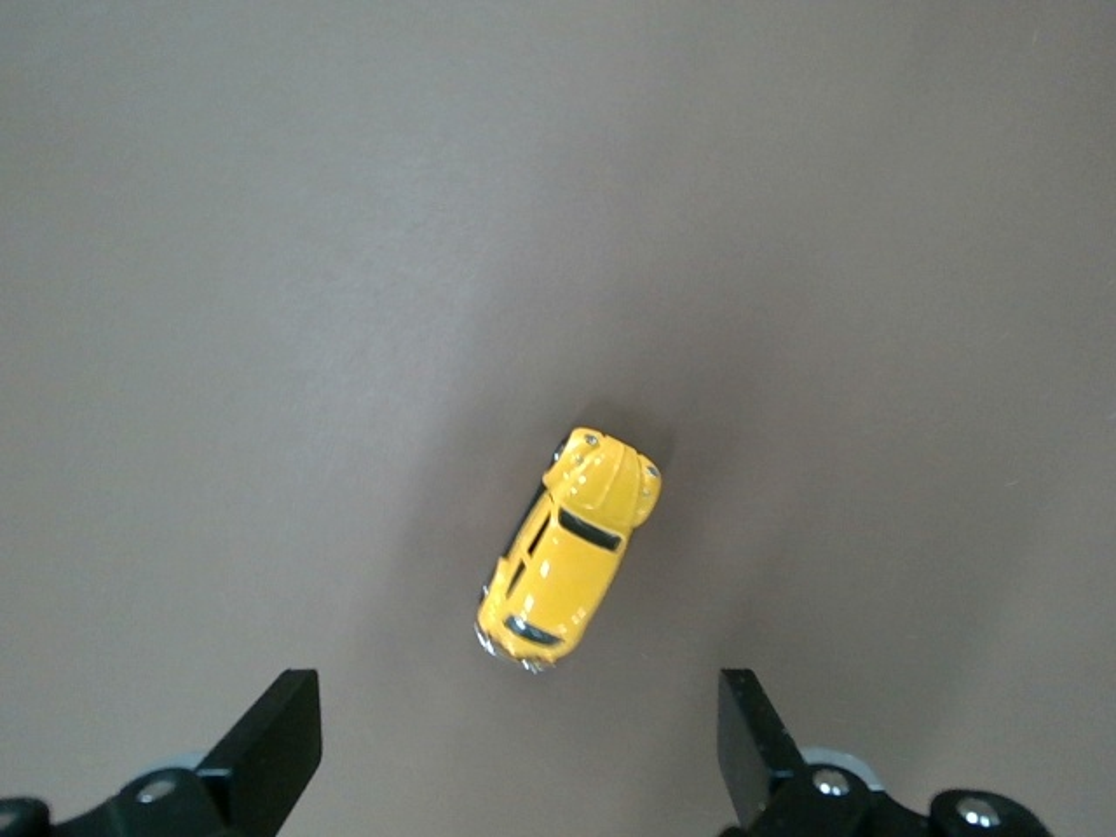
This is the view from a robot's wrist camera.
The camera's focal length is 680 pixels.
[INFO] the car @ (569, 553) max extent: 107 mm.
